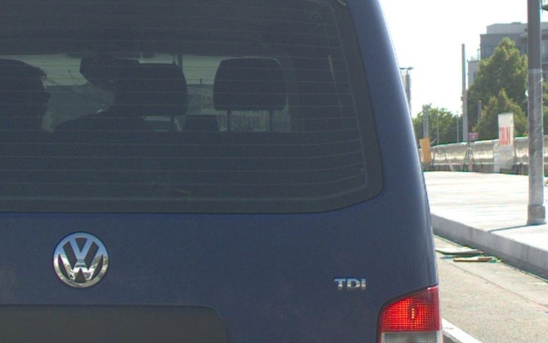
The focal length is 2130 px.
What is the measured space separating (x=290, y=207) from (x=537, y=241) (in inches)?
800

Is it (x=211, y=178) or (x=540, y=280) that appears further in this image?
(x=540, y=280)

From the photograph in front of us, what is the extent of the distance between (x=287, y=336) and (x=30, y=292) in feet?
2.01

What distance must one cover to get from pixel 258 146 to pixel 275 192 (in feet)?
0.43

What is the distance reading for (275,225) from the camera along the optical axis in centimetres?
504

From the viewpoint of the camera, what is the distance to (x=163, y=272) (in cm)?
502

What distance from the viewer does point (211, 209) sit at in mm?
5037

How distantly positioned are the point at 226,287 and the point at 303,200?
27 centimetres

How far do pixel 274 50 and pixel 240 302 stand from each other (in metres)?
0.60

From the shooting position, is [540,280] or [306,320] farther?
[540,280]

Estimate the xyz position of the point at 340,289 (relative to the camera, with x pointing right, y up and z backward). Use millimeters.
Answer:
(158, -277, -5070)

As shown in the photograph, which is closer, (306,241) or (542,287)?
(306,241)

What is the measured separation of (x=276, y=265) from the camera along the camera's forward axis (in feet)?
16.4

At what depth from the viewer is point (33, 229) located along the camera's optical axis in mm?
5024

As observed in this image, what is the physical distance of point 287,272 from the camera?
16.4ft

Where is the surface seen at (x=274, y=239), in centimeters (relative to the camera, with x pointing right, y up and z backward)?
(0, -16, -506)

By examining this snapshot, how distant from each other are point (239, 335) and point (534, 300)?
14073 millimetres

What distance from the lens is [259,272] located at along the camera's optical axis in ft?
16.4

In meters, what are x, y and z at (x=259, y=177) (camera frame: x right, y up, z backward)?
(-0.03, -0.01, -5.01)

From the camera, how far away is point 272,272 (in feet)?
16.6

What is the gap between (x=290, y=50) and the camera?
507cm
